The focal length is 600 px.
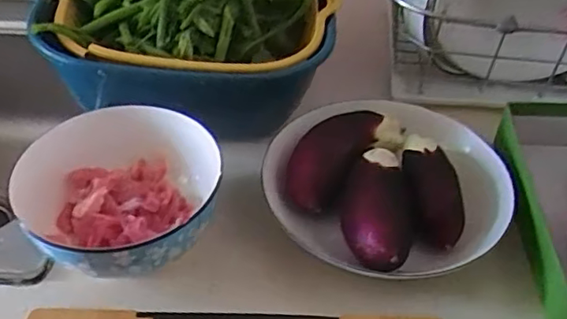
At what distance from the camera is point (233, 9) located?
50.2 centimetres

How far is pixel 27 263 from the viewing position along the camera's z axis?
1.361 feet

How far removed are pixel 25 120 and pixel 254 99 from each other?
0.41 m

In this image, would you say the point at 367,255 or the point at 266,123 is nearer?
the point at 367,255

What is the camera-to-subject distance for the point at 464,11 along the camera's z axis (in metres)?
0.53

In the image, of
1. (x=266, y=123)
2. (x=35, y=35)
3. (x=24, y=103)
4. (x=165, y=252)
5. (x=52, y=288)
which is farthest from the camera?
(x=24, y=103)

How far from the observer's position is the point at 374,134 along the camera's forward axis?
0.47 metres

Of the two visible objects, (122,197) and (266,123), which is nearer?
(122,197)

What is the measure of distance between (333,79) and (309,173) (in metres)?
0.27

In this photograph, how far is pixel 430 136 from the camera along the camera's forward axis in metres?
0.47

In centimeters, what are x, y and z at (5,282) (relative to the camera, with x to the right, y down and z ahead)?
(-19.0, 8.4, 40.8)

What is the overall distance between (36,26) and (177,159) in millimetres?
146

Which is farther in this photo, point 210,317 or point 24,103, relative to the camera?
point 24,103

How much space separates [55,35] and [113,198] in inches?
5.42

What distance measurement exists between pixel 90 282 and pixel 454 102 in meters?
0.37

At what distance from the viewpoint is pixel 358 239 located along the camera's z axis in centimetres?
38.5

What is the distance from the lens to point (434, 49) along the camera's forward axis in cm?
52.9

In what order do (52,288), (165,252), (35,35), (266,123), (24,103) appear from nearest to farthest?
(165,252) → (52,288) → (35,35) → (266,123) → (24,103)

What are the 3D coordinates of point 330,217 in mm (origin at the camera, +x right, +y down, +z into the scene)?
(34, 42, 432)

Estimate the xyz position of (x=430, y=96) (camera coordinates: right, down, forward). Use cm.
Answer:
(14.1, -6.1, 57.2)

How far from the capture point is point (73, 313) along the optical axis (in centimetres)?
37.2

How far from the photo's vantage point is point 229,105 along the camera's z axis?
0.48 metres

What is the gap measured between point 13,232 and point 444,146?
1.102ft
